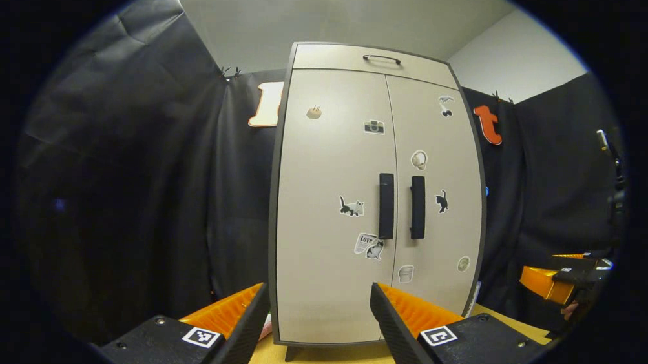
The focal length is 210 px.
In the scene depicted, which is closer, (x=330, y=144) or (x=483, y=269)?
(x=330, y=144)

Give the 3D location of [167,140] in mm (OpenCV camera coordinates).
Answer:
(-519, -167, 532)

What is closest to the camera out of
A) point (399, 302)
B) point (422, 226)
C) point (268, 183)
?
point (399, 302)

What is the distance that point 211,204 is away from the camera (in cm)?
79.6

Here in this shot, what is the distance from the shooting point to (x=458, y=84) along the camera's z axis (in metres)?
0.477

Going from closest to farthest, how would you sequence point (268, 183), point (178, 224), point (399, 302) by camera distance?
1. point (399, 302)
2. point (178, 224)
3. point (268, 183)

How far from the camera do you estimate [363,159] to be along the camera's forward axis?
421 millimetres

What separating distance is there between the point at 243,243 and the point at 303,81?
28.57 inches

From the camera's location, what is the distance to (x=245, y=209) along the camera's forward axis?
2.669 ft

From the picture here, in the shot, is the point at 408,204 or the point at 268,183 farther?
the point at 268,183

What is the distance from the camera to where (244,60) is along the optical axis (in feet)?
3.200

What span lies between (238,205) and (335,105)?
0.620 metres

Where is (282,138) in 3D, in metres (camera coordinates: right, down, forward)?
(-0.087, -0.106, 0.423)

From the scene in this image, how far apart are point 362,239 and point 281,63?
1124mm

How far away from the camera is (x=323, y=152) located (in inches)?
16.53

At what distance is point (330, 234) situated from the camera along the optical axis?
392 millimetres

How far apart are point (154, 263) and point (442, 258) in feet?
2.668

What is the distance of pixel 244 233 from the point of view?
2.617ft

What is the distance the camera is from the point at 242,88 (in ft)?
2.991

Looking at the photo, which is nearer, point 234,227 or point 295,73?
point 295,73

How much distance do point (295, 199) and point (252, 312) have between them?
0.313 meters

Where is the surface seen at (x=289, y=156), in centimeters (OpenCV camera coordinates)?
(-7.1, -6.0, 41.5)

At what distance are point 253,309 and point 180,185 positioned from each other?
2.358ft
